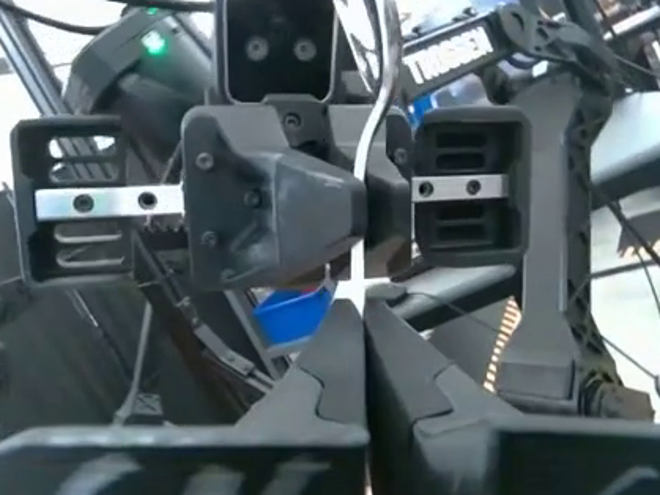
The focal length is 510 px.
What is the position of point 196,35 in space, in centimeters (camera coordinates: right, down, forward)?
(-6.5, -10.3, 24.2)

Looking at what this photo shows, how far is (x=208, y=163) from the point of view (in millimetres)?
155

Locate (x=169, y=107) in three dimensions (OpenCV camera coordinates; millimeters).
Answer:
(-77, -67, 239)

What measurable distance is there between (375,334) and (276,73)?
0.480ft

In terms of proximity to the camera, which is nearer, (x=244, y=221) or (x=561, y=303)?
(x=244, y=221)

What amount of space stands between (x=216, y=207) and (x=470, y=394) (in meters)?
0.112

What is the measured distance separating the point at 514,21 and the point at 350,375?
372 mm

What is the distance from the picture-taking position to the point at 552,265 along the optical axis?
1.332 ft

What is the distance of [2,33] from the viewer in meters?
0.490

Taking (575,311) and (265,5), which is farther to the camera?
(575,311)

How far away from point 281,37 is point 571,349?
31.1 cm

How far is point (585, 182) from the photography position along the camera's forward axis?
41.5cm

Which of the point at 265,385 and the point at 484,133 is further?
the point at 265,385

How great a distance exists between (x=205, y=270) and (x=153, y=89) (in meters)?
0.120

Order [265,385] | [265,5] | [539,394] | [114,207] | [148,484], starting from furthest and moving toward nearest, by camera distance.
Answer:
1. [265,385]
2. [539,394]
3. [265,5]
4. [114,207]
5. [148,484]

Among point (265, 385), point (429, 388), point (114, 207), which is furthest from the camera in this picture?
point (265, 385)

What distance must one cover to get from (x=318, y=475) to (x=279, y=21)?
0.194m

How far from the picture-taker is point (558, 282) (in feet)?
1.319

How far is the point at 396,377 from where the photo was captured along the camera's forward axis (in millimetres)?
73

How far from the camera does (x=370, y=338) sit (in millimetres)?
88

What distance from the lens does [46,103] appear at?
0.486 m

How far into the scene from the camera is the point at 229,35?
0.196 metres

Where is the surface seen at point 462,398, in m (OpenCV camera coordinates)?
(0.017, 0.019, 0.067)
